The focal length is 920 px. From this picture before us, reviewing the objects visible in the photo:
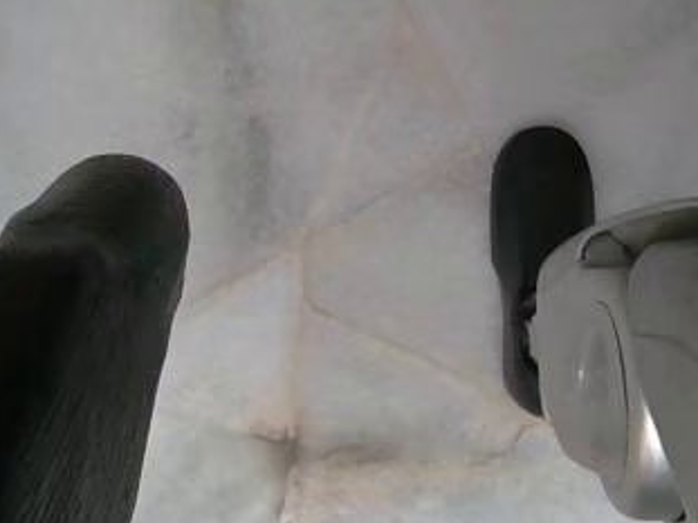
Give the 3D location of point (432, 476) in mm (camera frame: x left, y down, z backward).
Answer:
(-57, 143, -627)

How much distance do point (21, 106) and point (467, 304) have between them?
1.087ft

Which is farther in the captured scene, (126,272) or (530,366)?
(530,366)

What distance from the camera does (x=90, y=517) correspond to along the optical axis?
74mm

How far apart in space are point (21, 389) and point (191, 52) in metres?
0.569

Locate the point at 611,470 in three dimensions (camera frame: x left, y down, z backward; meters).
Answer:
(-0.077, 0.060, -0.267)

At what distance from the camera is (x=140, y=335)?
84 millimetres

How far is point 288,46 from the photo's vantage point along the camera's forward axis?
60.3 cm

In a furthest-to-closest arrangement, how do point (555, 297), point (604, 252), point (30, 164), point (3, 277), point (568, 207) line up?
1. point (30, 164)
2. point (568, 207)
3. point (555, 297)
4. point (604, 252)
5. point (3, 277)

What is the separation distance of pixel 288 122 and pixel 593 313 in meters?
0.362

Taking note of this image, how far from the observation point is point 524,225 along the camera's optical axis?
571 millimetres

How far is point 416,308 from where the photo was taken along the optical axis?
61.4 cm

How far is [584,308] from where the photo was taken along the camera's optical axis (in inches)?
11.59

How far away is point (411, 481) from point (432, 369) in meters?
0.077

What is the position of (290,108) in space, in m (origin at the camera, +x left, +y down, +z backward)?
(0.038, -0.103, -0.607)

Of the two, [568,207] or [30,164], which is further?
[30,164]

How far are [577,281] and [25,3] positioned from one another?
469 millimetres

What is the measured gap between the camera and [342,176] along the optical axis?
1.999 ft

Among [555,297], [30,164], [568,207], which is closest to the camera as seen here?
[555,297]

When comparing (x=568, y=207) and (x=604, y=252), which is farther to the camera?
(x=568, y=207)

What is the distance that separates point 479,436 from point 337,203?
183 mm

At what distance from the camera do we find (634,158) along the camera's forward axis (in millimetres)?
592

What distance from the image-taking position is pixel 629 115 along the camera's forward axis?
0.589 m
